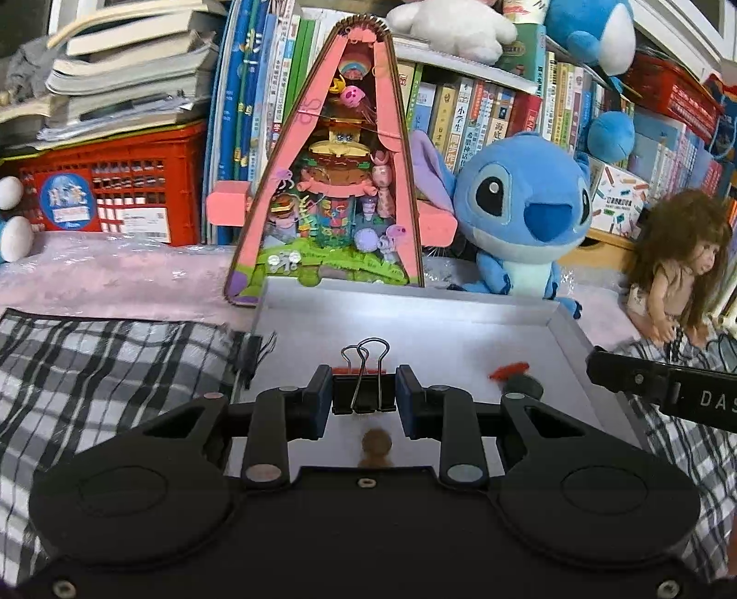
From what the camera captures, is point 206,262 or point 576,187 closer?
point 576,187

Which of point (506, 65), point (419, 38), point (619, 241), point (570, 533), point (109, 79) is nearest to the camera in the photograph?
point (570, 533)

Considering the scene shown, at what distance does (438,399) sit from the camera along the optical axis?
100 mm

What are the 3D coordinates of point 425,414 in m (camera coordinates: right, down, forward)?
(0.018, 0.037, 0.096)

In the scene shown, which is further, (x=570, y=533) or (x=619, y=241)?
(x=619, y=241)

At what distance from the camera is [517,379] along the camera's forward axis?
0.841 ft

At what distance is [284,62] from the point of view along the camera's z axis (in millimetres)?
271

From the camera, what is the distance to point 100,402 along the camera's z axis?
171mm

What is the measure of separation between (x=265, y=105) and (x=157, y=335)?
23.3cm

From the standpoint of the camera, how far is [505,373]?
0.864 ft

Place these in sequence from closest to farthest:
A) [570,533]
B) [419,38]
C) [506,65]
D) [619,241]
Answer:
[570,533] < [419,38] < [506,65] < [619,241]

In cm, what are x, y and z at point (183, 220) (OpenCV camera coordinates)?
(-19.4, -7.4, 32.2)

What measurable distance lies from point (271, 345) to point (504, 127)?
348mm

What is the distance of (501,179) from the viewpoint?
0.26m

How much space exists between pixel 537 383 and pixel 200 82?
15.82 inches

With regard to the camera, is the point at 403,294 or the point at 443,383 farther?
the point at 403,294

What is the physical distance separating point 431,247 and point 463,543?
0.37 meters

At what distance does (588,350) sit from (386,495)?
0.990 feet

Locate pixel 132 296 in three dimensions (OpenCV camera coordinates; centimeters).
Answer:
(-21.4, 0.5, 26.2)

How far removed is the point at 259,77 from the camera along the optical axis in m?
0.27

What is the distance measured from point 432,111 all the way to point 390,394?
0.34m

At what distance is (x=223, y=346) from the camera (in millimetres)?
241

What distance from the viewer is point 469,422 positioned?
0.258 ft
